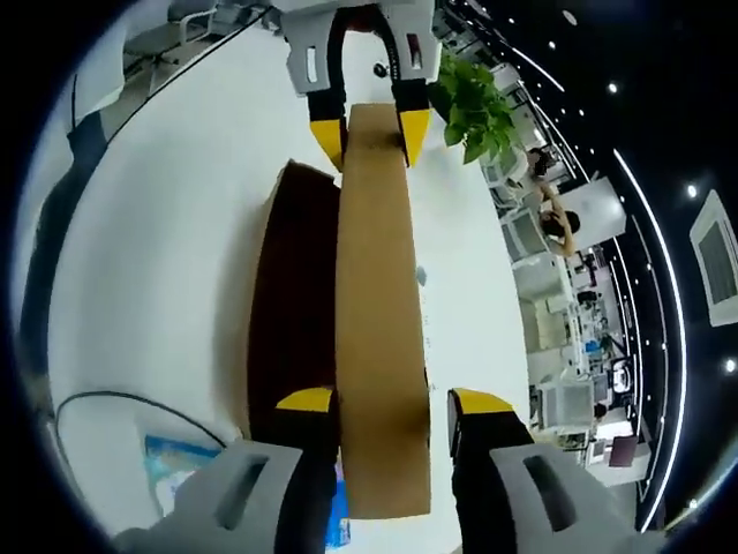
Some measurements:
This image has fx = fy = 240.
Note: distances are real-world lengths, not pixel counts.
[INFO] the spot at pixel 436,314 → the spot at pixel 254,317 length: 0.360m.
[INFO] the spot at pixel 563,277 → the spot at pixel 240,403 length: 3.296m.
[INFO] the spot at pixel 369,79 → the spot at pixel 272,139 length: 0.564m.
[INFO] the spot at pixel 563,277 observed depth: 2.467m.
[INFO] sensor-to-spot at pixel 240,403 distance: 0.206m.
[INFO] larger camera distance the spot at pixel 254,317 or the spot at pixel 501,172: The spot at pixel 501,172.
